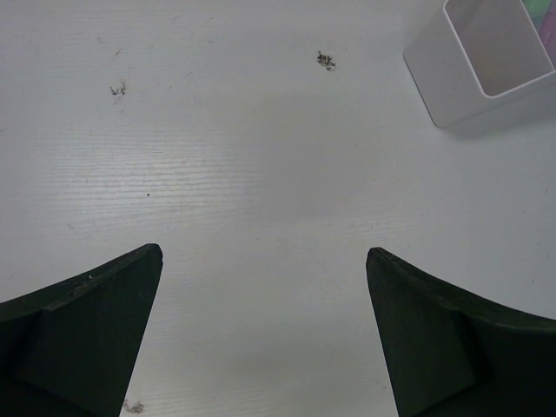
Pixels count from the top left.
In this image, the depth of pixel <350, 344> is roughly 30.5 cm.
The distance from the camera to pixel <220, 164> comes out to 30.8 cm.
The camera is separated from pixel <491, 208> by 34.2 cm.
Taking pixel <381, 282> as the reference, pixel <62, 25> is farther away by 17.5 cm.
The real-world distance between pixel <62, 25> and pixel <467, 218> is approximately 42.4 cm.
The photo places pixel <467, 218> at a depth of 33.7 cm.
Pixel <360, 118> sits 33.3 cm from the camera.
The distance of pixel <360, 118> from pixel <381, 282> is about 24.2 cm.
